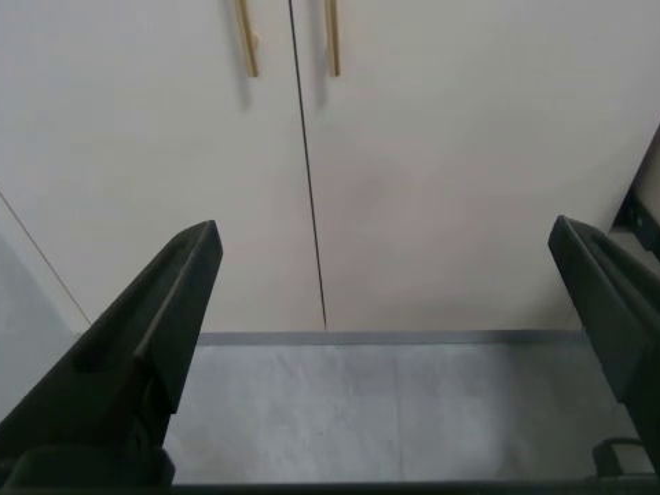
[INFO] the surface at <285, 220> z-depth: 58.4 centimetres
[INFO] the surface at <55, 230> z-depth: 60.2 centimetres
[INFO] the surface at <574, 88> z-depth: 45.4 centimetres
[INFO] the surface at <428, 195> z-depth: 55.3 centimetres
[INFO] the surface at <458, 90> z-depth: 45.9 centimetres
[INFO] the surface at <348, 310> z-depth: 70.8 centimetres
